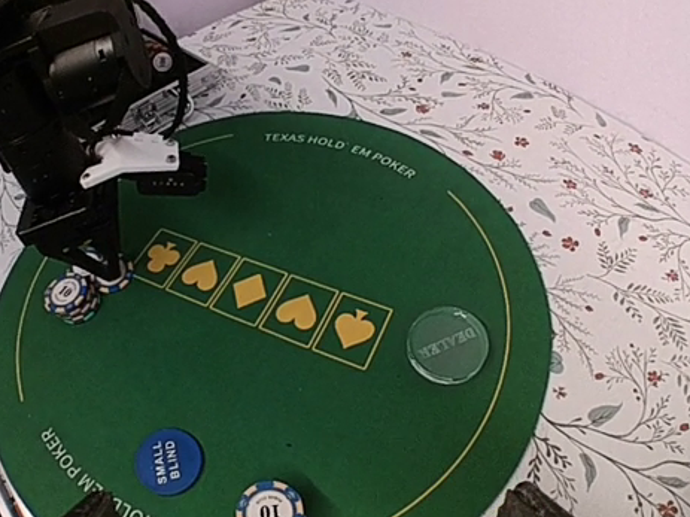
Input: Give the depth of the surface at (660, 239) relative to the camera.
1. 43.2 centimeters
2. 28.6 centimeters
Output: 1
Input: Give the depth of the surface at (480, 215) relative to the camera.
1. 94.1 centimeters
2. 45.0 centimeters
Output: 2
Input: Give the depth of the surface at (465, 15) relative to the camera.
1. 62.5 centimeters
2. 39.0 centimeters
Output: 1
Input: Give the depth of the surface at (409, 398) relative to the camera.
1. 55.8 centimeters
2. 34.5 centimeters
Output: 2
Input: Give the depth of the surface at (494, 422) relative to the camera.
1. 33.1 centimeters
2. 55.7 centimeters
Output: 1
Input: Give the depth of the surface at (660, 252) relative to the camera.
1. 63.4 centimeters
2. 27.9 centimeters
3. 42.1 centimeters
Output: 3
